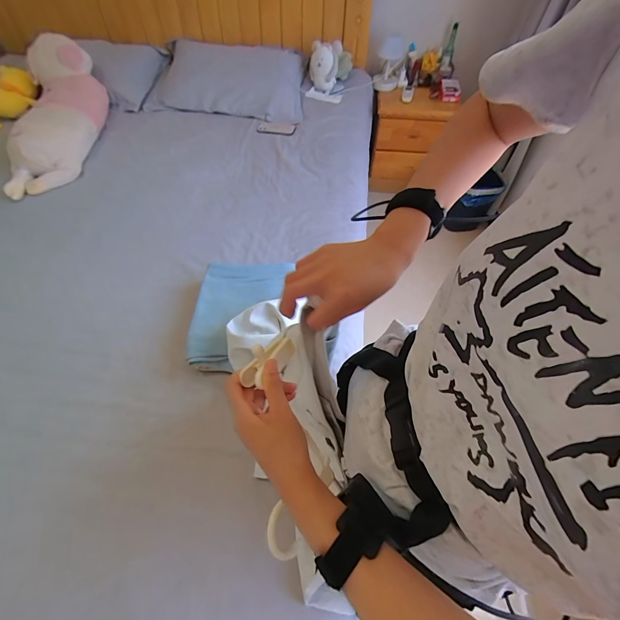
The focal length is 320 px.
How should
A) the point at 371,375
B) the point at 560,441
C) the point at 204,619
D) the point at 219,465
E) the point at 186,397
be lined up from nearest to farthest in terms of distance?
1. the point at 560,441
2. the point at 371,375
3. the point at 204,619
4. the point at 219,465
5. the point at 186,397

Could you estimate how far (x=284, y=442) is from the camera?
28.7cm

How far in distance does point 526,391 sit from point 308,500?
0.191 m

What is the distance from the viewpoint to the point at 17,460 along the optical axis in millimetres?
663

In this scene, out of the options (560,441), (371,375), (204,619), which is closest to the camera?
(560,441)

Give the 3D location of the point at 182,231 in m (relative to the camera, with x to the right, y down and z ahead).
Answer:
(-0.415, -0.256, 1.045)

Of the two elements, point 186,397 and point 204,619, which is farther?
point 186,397

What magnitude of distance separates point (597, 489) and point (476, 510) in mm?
125

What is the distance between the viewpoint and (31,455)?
0.669m

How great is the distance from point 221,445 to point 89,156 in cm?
114.6

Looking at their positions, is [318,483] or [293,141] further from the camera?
[293,141]

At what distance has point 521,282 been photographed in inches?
6.79

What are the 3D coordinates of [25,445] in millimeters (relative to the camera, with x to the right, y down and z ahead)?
(-590, 280, 678)

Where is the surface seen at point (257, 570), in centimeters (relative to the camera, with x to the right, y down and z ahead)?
(-8.8, 44.0, 55.4)

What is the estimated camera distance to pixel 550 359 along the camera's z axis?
156mm

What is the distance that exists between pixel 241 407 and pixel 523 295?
9.49 inches

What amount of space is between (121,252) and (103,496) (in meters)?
0.645

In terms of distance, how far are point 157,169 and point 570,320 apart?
4.417ft

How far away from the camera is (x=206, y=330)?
75.4cm

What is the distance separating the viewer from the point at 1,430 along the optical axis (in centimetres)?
68.8

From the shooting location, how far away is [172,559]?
571mm

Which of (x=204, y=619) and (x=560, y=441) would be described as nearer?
(x=560, y=441)

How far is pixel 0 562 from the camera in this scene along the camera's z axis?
0.576 metres
